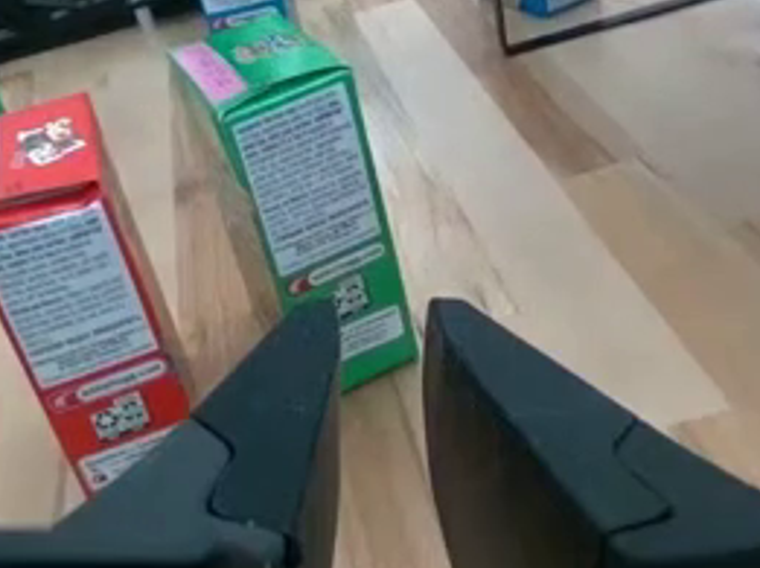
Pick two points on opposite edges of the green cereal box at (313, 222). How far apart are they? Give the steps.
True size ≈ 13.2 cm
Opposite edges: (246, 25), (366, 377)
Apparent size = √((366 - 246)² + (377 - 25)²) = 372 px
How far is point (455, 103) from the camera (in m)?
0.500
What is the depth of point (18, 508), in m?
0.332
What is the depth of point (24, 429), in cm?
37.0
